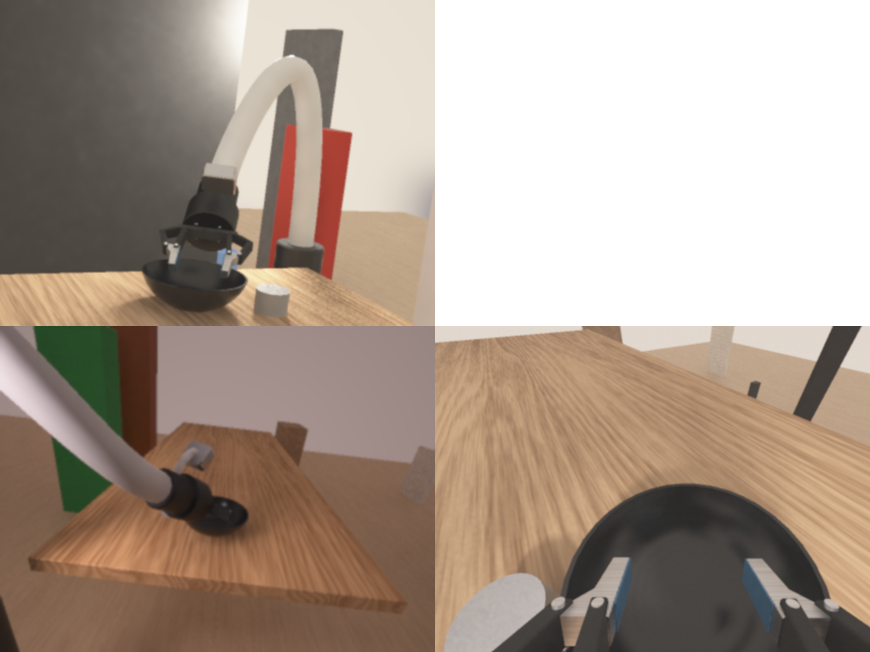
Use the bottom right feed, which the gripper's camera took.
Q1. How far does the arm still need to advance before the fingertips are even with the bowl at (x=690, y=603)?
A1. 1.7 centimeters

